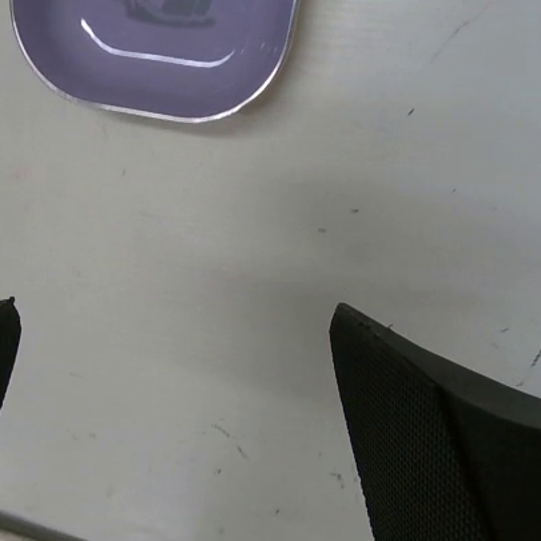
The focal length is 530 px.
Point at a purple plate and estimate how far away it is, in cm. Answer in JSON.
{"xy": [146, 20], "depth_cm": 28.8}
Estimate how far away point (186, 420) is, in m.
0.377
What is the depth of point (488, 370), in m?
0.312
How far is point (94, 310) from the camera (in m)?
0.368
